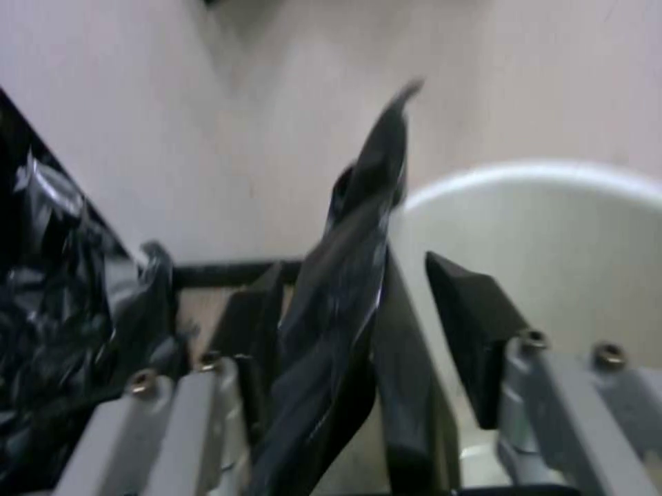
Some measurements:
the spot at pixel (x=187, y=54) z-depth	400 millimetres
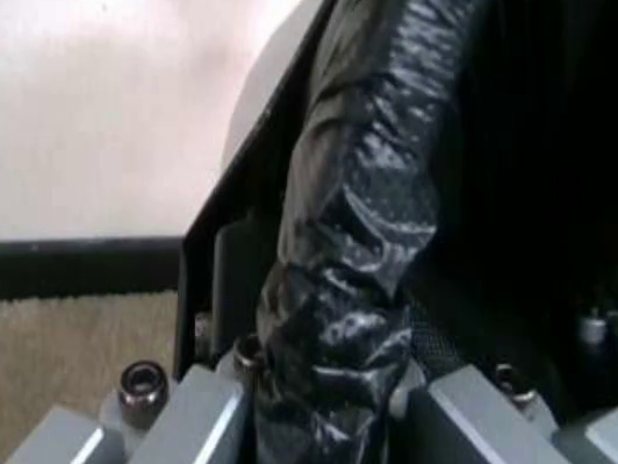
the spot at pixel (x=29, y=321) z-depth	481 millimetres
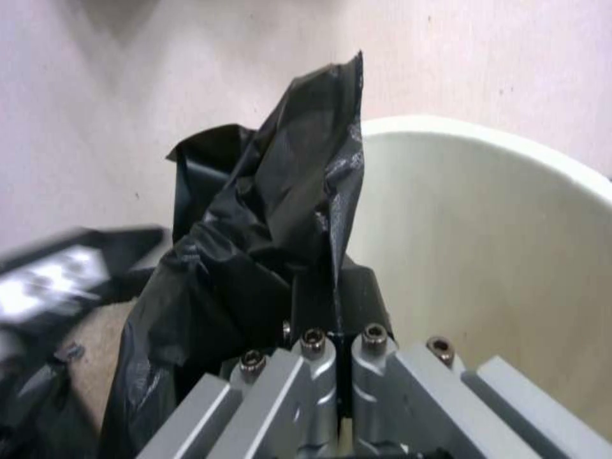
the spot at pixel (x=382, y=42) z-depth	343 millimetres
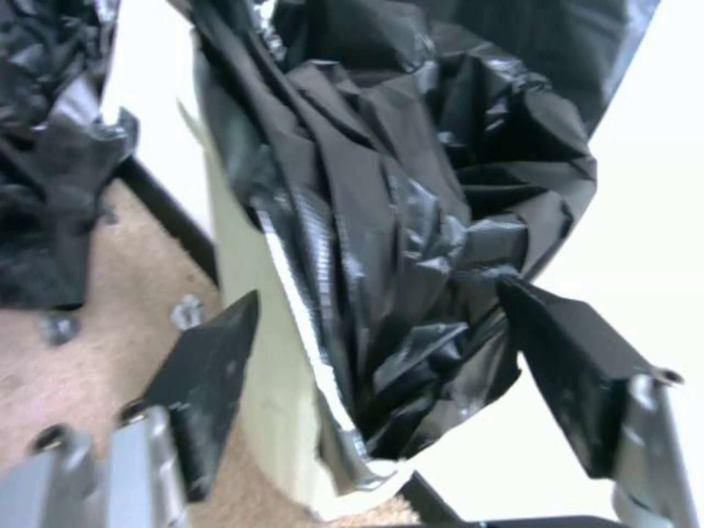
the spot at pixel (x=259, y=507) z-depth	453 millimetres
